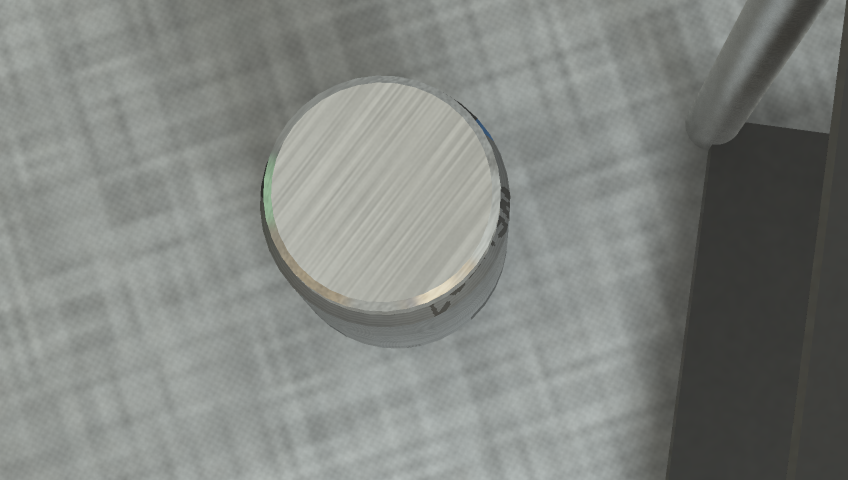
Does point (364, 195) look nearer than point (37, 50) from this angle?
Yes

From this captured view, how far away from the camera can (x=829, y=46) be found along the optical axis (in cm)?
68.6

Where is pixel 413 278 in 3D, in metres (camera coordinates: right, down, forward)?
(-0.002, 0.009, 0.573)

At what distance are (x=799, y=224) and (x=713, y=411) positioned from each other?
0.183 ft

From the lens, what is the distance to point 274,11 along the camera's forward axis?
0.69 metres

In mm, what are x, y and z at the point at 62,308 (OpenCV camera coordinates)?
(-100, 19, 683)

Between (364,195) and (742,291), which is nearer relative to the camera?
(364,195)

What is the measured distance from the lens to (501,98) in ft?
2.25

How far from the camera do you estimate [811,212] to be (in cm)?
66.9

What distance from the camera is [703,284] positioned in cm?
66.8

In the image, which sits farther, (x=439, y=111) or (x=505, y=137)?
(x=505, y=137)

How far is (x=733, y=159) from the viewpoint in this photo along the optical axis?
67.1 cm

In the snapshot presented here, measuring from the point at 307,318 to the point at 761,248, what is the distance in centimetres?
12.6

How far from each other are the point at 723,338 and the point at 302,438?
0.387 ft

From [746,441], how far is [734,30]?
0.500 ft

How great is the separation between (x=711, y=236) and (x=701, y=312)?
2.1cm

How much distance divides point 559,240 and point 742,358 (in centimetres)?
6.0

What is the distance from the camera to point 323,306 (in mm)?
591

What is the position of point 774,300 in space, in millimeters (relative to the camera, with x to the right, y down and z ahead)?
(95, 16, 667)

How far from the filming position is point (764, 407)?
66.4 centimetres

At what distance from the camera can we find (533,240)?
2.237ft
